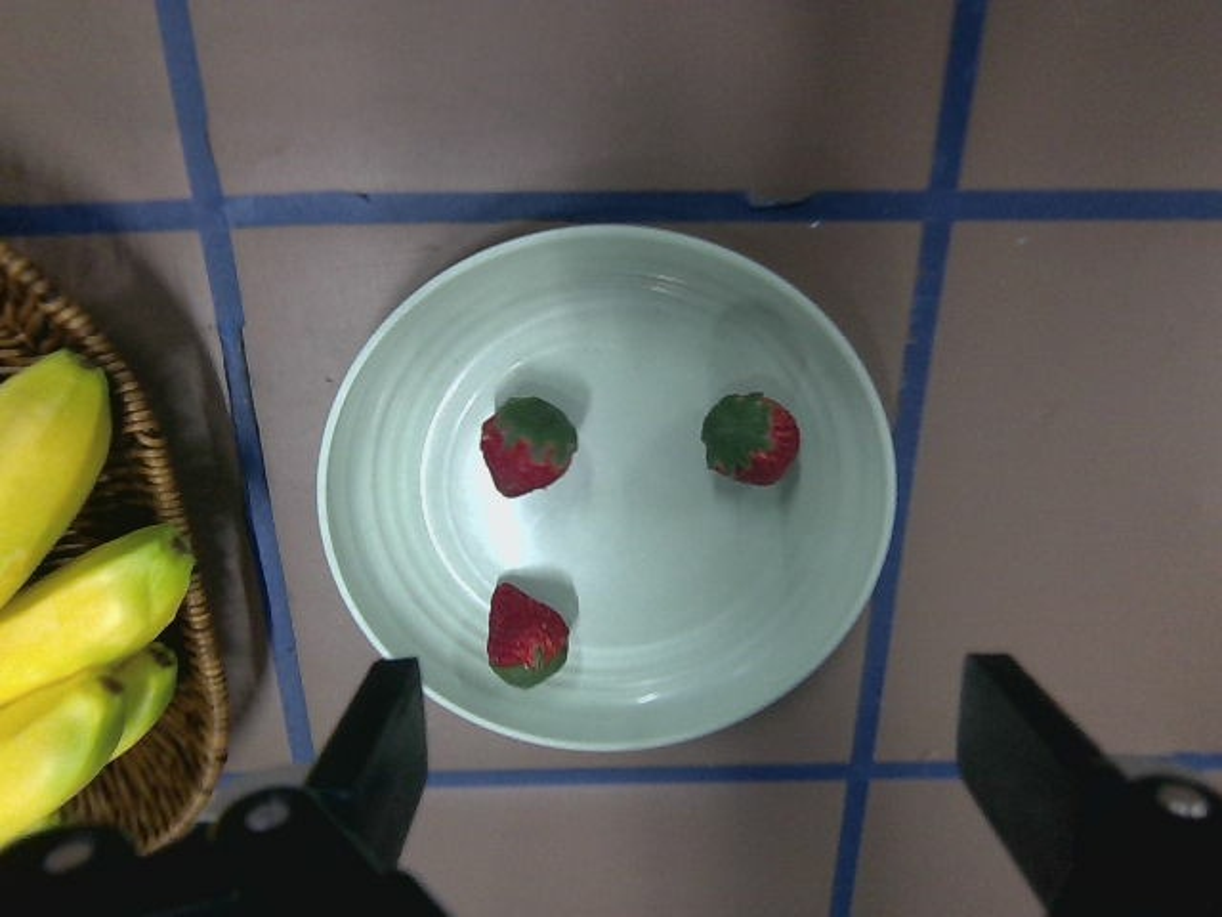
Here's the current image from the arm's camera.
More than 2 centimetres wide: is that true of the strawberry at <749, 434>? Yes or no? Yes
